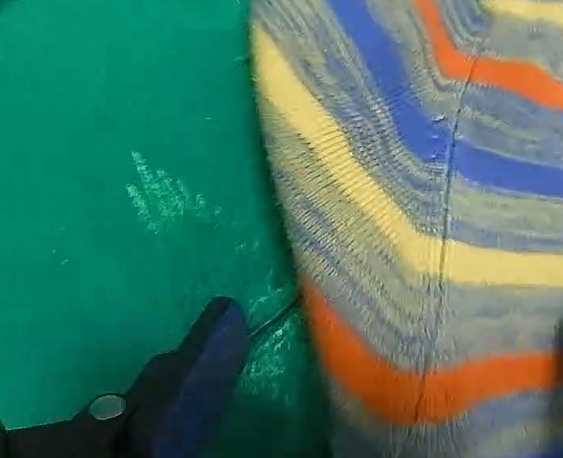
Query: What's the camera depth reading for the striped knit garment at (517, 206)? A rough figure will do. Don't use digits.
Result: twelve centimetres
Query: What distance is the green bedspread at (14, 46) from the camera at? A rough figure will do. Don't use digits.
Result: thirteen centimetres
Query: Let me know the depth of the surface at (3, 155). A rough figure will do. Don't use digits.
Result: thirteen centimetres
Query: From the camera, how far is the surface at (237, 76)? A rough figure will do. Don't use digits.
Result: fourteen centimetres
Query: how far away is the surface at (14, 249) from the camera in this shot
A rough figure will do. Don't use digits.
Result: twelve centimetres
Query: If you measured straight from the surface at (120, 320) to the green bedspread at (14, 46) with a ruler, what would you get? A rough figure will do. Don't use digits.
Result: nine centimetres
